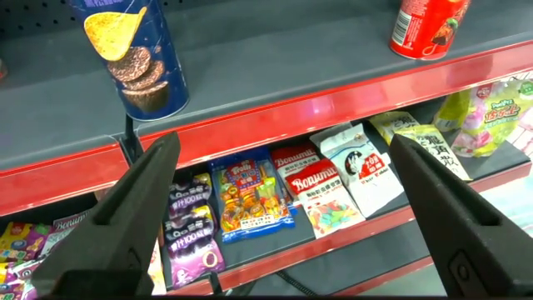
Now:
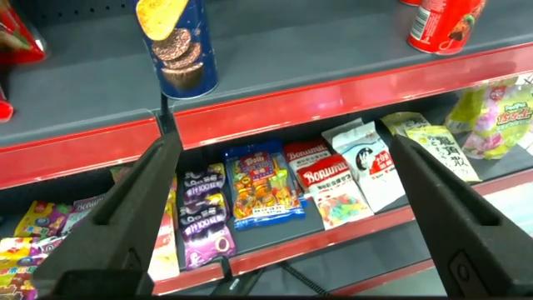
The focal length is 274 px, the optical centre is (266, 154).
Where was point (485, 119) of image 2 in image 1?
[472, 117]
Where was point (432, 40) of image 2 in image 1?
[415, 45]
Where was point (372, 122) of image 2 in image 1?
[360, 124]
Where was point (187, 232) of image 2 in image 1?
[173, 248]
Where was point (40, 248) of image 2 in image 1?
[16, 274]
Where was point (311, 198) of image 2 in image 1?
[301, 206]
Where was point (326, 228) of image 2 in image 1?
[317, 237]
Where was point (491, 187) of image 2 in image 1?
[482, 186]
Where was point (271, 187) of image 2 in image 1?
[259, 197]
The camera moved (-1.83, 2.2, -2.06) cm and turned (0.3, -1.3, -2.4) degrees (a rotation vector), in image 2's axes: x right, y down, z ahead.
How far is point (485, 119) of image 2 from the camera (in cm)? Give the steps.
Match in image 1: (472, 117)
Lens distortion: small
With the camera's turn undone = (472, 117) rotated by (-0.3, 1.3, 2.4) degrees = (483, 127)
Parallax in y = 127 - 119 = 8 px, too small to triangulate
Depth by eye ≈ 67.1 cm
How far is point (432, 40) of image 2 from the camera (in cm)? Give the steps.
Match in image 1: (415, 45)
Lens distortion: small
With the camera's turn undone = (415, 45) rotated by (-0.3, 1.3, 2.4) degrees = (427, 52)
Parallax in y = 52 - 40 = 12 px
Pixels from centre = 52 - 154 = -102 px
Depth = (focal length · move down - pixels from centre · move ahead) / parallax = (274 · 2.2 - (-102) · (-2.06)) / 12 = (602.8 - 210.12) / 12 = 392.68 / 12 = 32.7 cm
